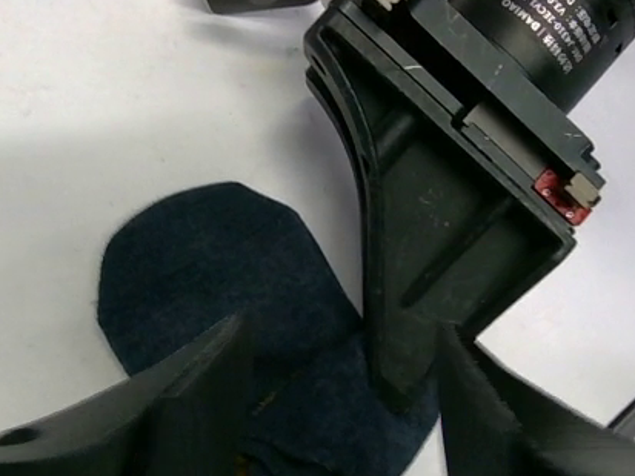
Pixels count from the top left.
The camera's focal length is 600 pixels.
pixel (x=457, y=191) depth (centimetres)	18.3
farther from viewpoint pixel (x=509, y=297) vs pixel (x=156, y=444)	pixel (x=509, y=297)
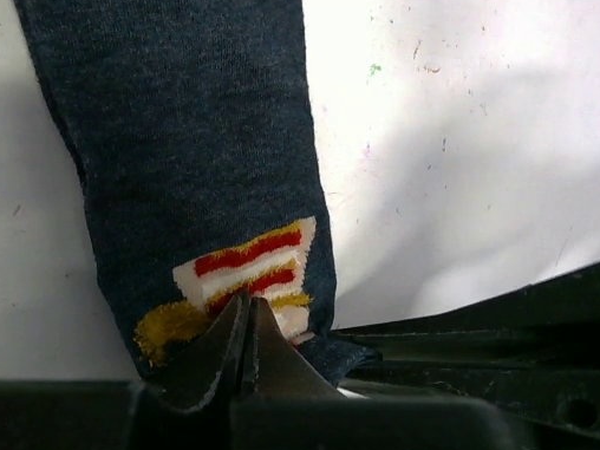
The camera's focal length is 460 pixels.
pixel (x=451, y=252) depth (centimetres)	26.4
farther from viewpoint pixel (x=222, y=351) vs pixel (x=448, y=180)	pixel (x=448, y=180)
